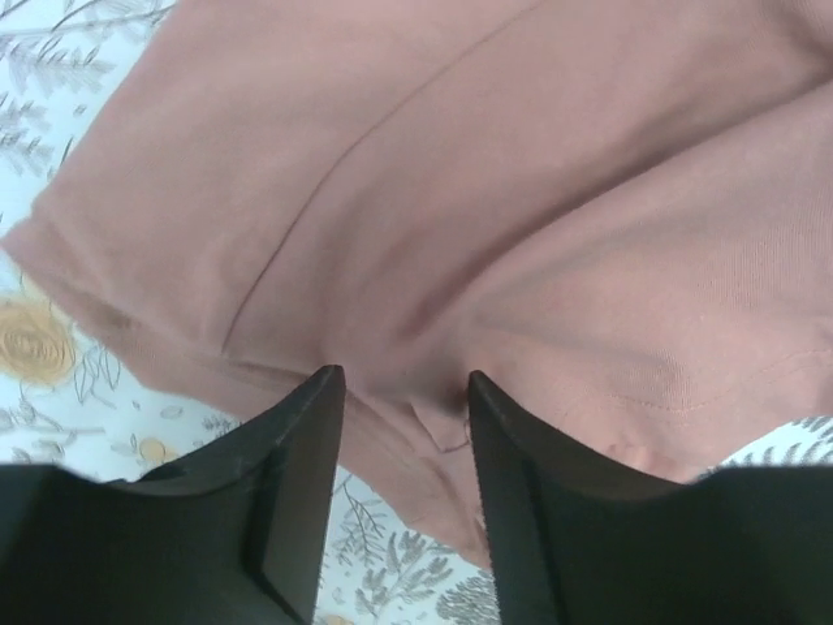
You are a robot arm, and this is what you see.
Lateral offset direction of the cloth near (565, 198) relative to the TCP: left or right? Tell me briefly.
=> Right for the cloth.
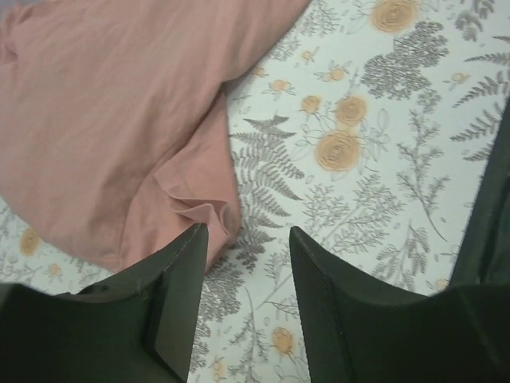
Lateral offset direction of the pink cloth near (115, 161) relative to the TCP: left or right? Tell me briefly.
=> Left for the pink cloth.
